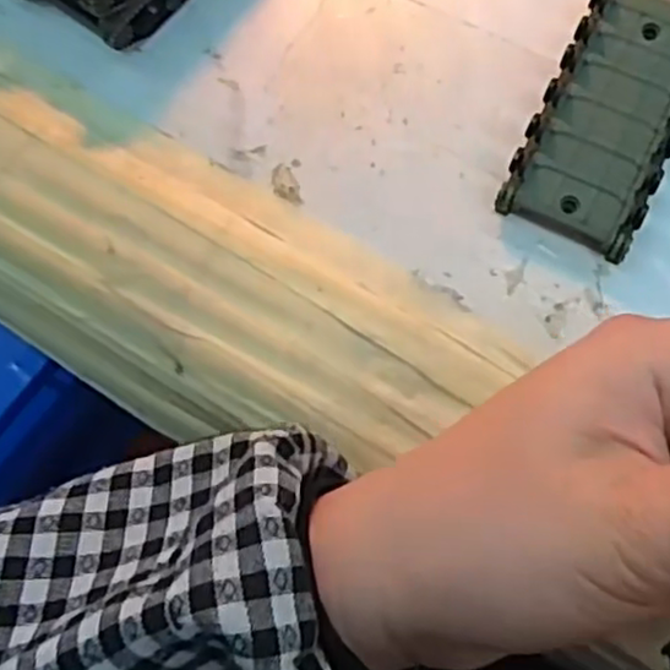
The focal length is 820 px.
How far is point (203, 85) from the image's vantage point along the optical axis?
0.273m

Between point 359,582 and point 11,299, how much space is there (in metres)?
0.156

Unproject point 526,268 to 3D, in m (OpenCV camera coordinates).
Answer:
(0.059, -0.021, 0.247)

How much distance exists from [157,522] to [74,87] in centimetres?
15.8

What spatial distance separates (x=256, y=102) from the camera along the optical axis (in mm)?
270

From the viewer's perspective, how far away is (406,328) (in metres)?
0.241

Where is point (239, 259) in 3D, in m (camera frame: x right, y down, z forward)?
(-0.029, -0.023, 0.250)

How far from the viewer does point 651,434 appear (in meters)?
0.168

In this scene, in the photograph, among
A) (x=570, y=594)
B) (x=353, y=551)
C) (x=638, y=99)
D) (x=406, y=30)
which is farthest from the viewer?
(x=406, y=30)

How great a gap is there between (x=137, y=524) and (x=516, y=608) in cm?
8.9

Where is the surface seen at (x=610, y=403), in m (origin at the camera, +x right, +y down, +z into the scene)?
(0.058, 0.014, 0.167)

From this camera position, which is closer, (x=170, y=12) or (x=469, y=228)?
(x=469, y=228)

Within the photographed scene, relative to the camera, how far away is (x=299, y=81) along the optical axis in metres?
0.271

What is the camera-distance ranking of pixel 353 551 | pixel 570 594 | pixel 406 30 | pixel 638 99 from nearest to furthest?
pixel 570 594 → pixel 353 551 → pixel 638 99 → pixel 406 30

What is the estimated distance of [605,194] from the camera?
23.8cm

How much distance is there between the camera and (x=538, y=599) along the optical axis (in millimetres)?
155

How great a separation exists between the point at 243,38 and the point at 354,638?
197 mm

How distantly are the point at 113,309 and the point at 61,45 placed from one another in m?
0.100

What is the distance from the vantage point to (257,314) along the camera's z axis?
0.801 feet

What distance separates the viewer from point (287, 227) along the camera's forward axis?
25.5 cm

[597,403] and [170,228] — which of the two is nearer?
[597,403]

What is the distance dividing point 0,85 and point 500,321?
183mm
